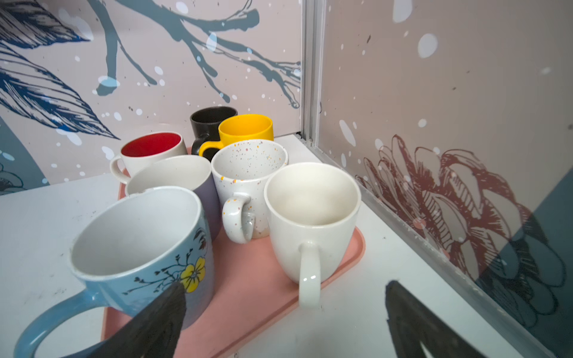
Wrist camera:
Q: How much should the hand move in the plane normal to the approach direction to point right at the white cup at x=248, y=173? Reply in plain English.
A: Aligning the claw with the white cup at x=248, y=173 in gripper coordinates takes 5.0 cm to the left and 3.9 cm down.
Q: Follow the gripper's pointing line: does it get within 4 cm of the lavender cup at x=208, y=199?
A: No
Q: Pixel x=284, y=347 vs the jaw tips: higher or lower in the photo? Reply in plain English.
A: In the photo, pixel x=284, y=347 appears lower than the jaw tips.
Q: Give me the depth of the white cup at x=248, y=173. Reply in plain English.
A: The photo places the white cup at x=248, y=173 at a depth of 28.7 cm.
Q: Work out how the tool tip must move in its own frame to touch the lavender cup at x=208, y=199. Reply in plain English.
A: In the gripper's frame, the offset from the fingertips to the lavender cup at x=208, y=199 is 8.4 cm to the left, 3.4 cm down and 12.8 cm forward.
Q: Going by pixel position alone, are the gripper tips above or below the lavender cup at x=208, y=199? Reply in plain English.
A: In the 2D image, the gripper tips are below the lavender cup at x=208, y=199.
